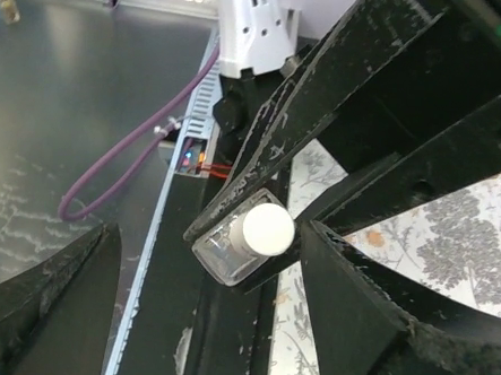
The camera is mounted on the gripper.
**Question:** If the small polish bottle @ (5, 0) were nudged slightly to the right from the camera's view, would the small polish bottle @ (5, 0) and the cap @ (268, 221) end up closer together or further apart?
**Answer:** closer together

**Question:** If every pixel's x is replaced by image width minus x, does the cap @ (268, 221) then sit to the left or right of the small polish bottle @ (5, 0)?
**Answer:** left

**Question:** With view-space z negative in front of the camera, would the cap @ (268, 221) or the small polish bottle @ (5, 0) have a z of greater magnitude? Answer the cap @ (268, 221) or the small polish bottle @ (5, 0).
**Answer:** the small polish bottle

